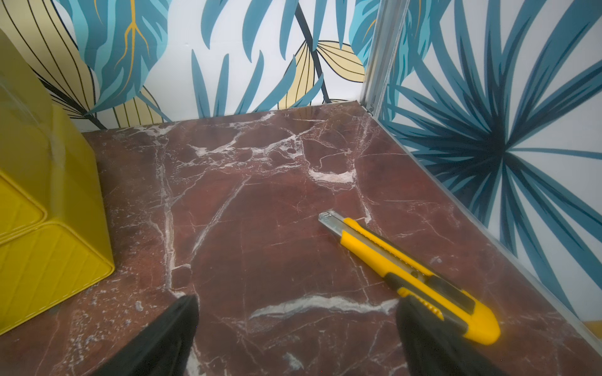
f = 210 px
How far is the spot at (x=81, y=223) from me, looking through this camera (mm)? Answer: Approx. 173 millimetres
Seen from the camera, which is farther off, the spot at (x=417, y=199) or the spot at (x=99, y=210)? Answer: The spot at (x=417, y=199)
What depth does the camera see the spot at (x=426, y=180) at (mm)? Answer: Approx. 286 millimetres
